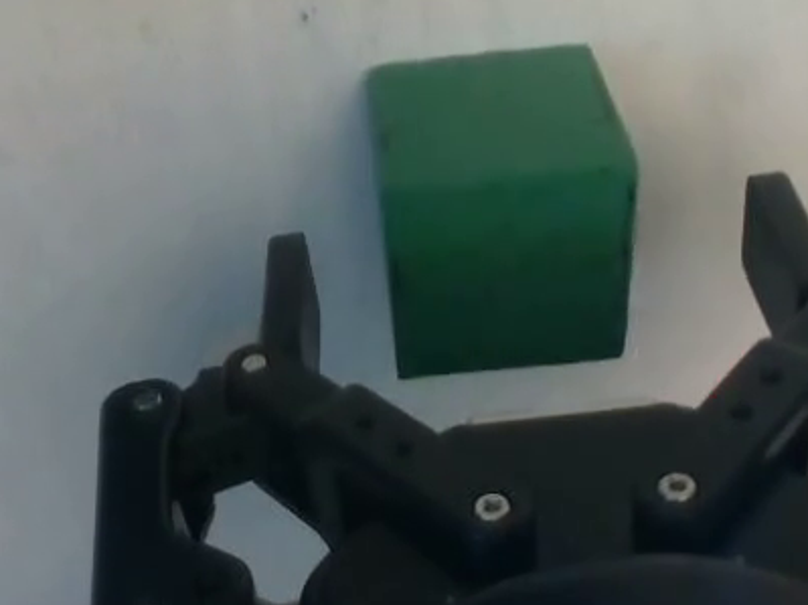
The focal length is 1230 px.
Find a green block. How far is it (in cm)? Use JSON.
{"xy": [505, 205], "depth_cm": 23.2}
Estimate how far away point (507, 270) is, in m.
0.242
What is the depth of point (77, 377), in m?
0.320
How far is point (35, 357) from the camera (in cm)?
31.5
